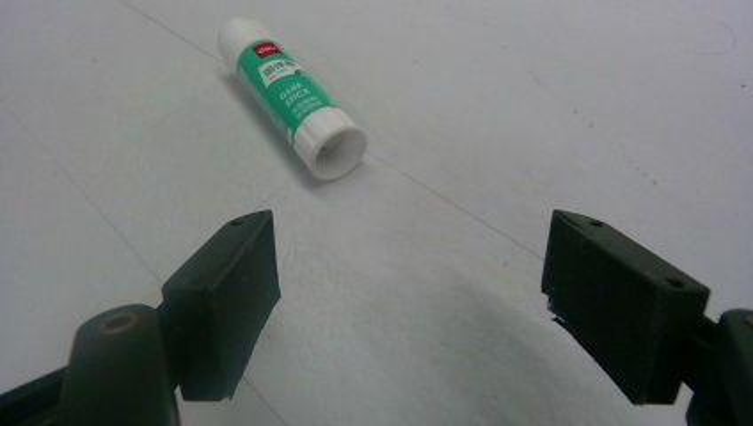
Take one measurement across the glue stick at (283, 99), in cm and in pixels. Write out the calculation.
True size ~ 2.3 cm
Edge pixels: (268, 112), (312, 78)
Size in the image = sqrt((312 - 268)**2 + (112 - 78)**2) = 56 px
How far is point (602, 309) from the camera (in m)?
0.08
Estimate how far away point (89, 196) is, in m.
0.17
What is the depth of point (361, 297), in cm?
13.4
